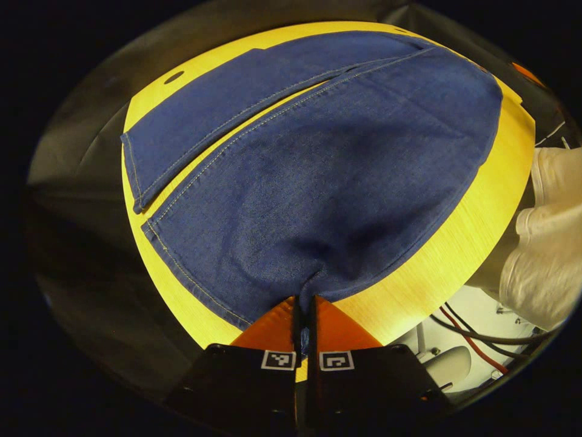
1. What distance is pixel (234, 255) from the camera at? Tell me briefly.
About 0.144 m.
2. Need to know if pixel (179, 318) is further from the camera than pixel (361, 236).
yep
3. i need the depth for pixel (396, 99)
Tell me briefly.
Somewhere near 0.137 m.
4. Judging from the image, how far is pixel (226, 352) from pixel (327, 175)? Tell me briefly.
0.141 m or so.
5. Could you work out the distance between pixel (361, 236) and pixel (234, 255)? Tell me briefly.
Straight line: 0.097 m.
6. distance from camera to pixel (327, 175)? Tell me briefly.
Looks like 0.140 m.
